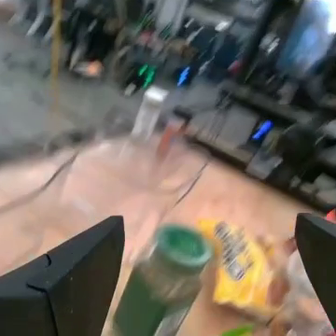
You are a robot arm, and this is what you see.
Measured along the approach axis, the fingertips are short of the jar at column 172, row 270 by 73 mm.
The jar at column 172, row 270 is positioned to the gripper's left.
